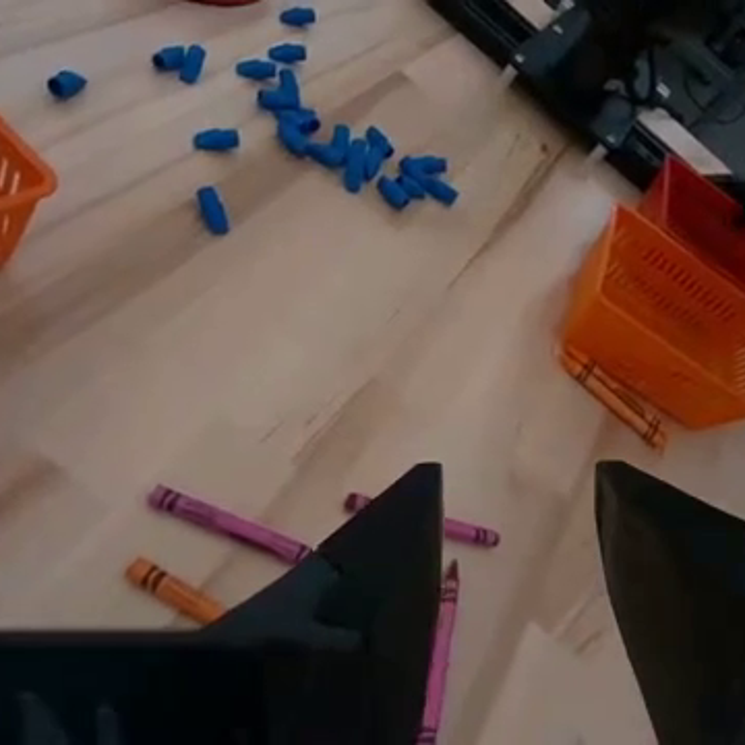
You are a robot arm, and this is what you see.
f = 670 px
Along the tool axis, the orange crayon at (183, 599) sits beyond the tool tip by 11.9 centimetres.
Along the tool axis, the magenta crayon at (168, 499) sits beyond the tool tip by 14.6 centimetres.
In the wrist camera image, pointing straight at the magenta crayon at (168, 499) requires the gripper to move down.
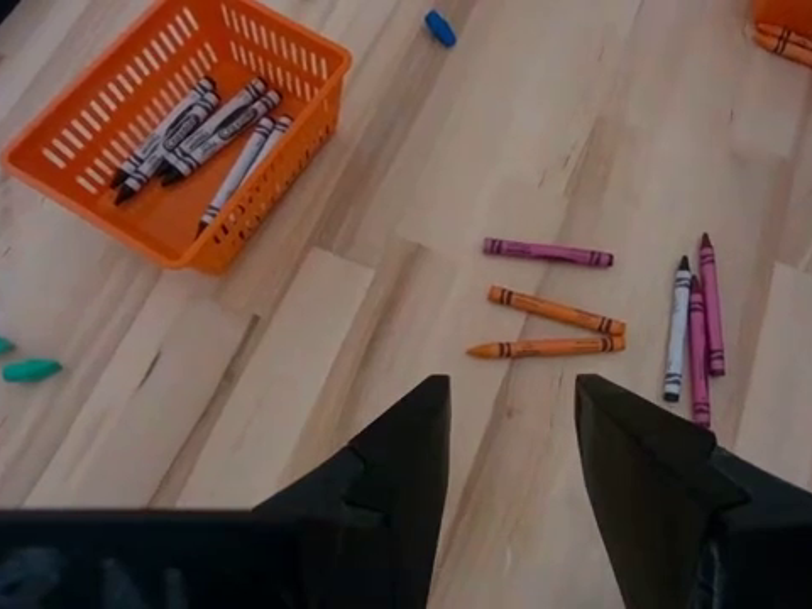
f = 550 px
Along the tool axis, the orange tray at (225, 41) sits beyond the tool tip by 27.7 centimetres.
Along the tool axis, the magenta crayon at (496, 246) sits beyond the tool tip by 22.8 centimetres.
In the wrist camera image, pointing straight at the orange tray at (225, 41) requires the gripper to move up.
